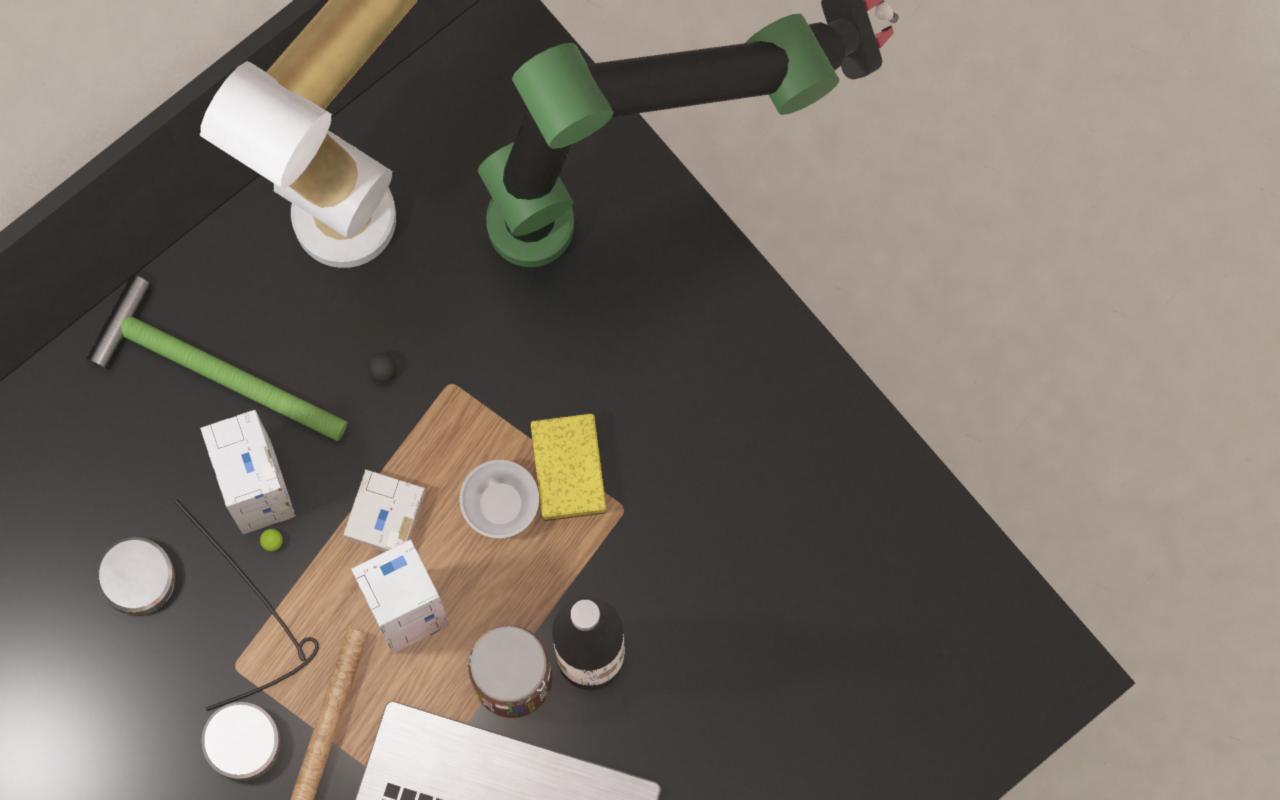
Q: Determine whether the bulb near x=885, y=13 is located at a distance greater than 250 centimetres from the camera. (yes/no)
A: Yes.
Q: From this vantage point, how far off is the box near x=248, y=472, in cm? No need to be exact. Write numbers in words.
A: Four hundred twenty-three centimetres.
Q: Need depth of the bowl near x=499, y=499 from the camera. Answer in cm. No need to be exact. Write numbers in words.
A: Four hundred thirty-nine centimetres.
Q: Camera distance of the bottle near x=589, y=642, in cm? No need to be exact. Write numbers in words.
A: Four hundred thirteen centimetres.
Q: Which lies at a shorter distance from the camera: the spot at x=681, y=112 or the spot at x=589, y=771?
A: The spot at x=589, y=771.
